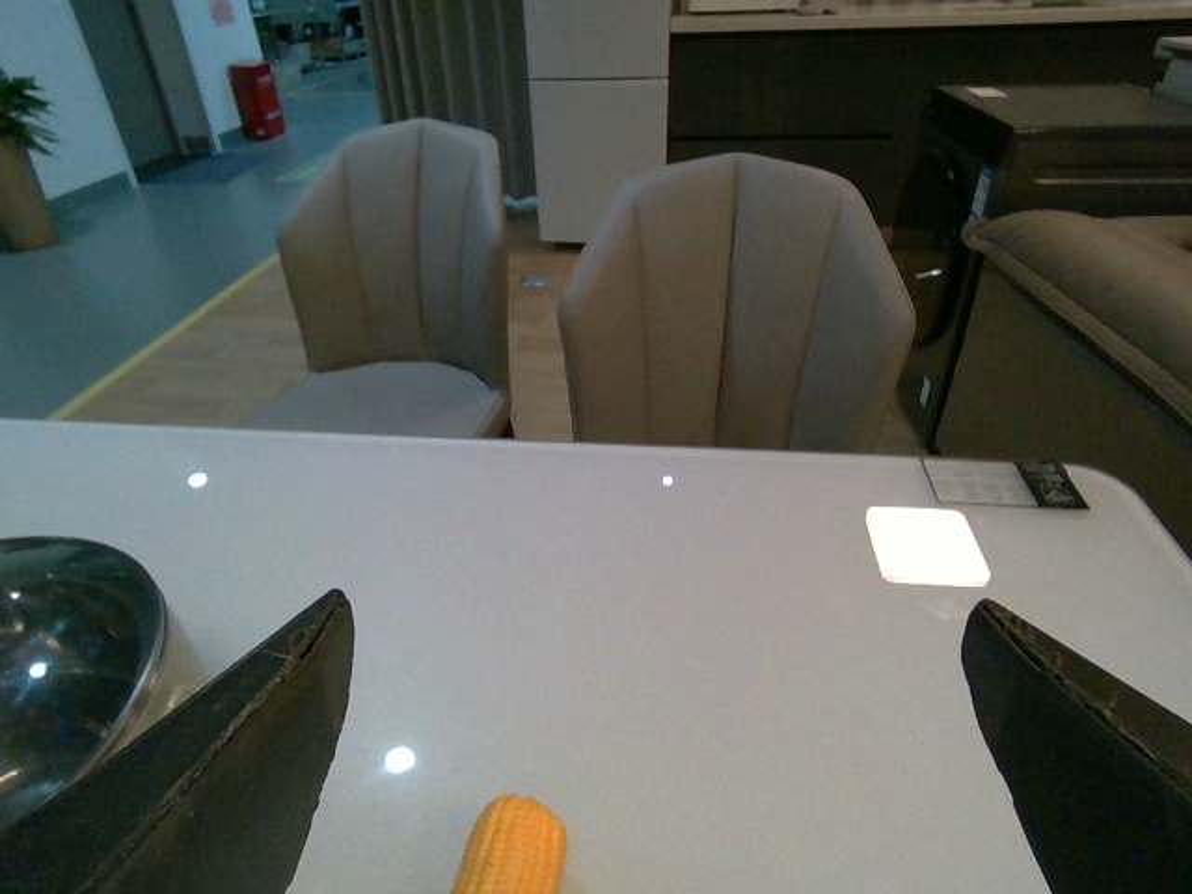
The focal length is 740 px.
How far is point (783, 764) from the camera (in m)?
0.479
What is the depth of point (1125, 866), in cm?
7.4
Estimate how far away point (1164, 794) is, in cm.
6.9
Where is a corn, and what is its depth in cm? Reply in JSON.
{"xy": [514, 852], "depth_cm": 37.8}
